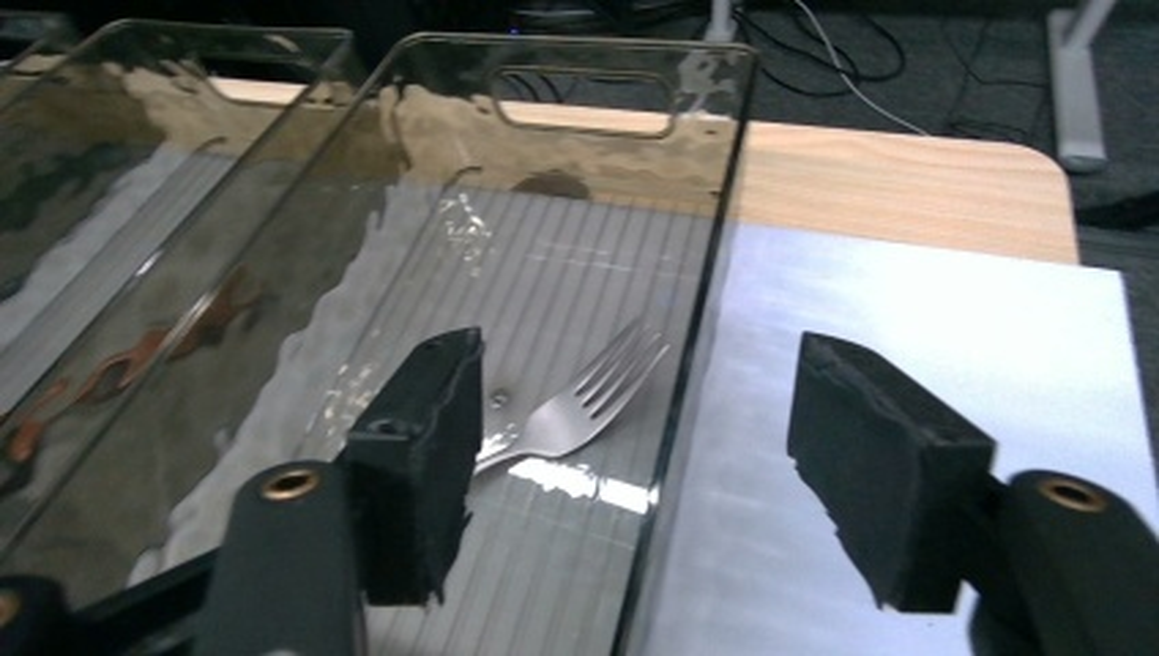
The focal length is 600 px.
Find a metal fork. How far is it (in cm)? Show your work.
Pixel: (575, 411)
Edge pixels: (527, 454), (663, 336)
Apparent size = sqrt((663 - 527)**2 + (454 - 336)**2) = 180 px
Physical size ~ 7.2 cm
Depth = focal length * physical size / apparent size = 600 * 7.2 / 180 = 24.0 cm
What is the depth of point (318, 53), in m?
0.28
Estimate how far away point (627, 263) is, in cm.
26.6
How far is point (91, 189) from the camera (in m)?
0.33
